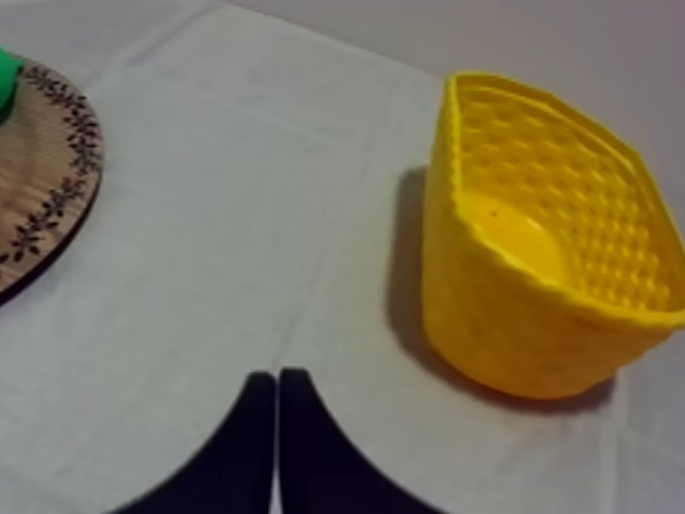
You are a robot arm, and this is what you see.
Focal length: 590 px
Q: Camera distance of the spot at column 505, row 119, in cm? Digits only.
A: 42.1
Q: Is the gap between the camera and the spot at column 348, row 251 smaller than 19 cm?
A: no
Q: Determine whether the spot at column 63, row 486 is located at a distance greater than 50 cm from the camera.
A: no
Q: What depth would a depth sensor at the camera report for the spot at column 436, row 246, in cm? Digits only.
A: 30.3
Q: What's the range from the camera to the spot at column 493, row 316, in cm? Digits only.
A: 28.4
